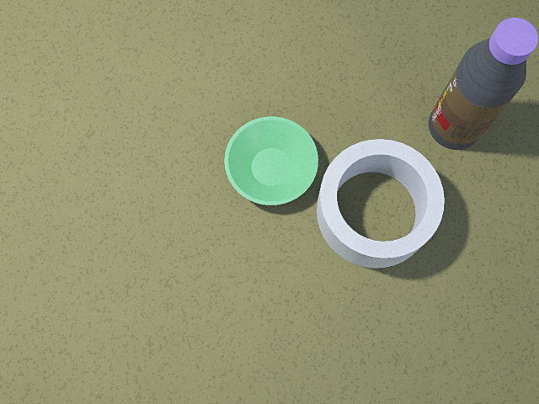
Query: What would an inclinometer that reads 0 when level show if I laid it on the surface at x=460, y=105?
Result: 90 deg
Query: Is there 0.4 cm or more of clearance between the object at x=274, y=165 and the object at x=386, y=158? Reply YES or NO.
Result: YES
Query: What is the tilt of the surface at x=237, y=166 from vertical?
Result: 46 deg
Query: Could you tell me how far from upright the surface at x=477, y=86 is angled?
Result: 20 deg
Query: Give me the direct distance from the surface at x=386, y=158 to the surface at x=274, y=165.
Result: 10.4 cm
